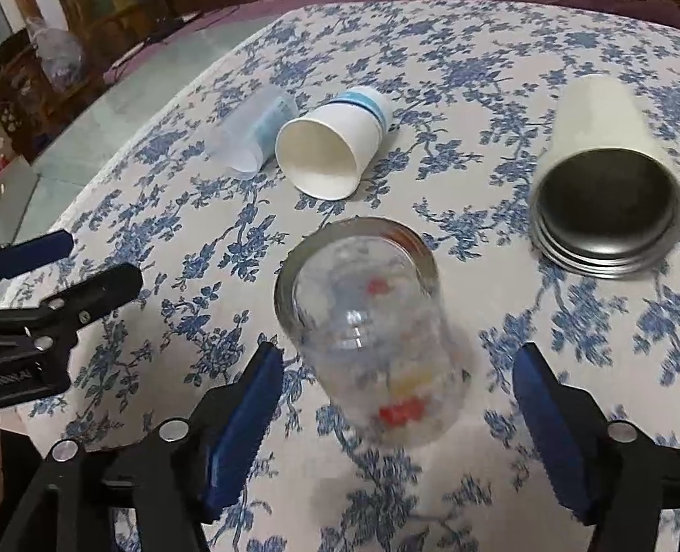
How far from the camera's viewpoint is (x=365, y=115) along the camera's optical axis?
286 mm

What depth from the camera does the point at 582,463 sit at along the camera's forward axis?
0.06 metres

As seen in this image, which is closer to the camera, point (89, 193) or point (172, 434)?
point (172, 434)

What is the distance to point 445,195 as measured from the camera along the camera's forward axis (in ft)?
0.92

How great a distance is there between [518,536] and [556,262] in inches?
6.14

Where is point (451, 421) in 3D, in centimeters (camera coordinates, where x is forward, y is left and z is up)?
(18.3, -5.2, -7.2)

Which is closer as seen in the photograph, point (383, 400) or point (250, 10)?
point (383, 400)

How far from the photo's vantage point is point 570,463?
6.5 centimetres

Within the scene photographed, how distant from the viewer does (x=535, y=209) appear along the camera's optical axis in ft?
0.66

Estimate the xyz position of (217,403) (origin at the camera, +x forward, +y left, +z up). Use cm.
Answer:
(9.1, 3.0, -3.0)

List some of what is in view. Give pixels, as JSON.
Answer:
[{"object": "clear glass cup", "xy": [375, 337]}]

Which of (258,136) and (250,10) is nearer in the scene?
(258,136)

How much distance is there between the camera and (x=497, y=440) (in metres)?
0.18

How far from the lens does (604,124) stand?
0.17m

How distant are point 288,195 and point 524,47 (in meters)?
0.34

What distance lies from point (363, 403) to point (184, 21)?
1.90 m

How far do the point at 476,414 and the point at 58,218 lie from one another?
0.53 m

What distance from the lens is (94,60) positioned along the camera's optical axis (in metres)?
1.38
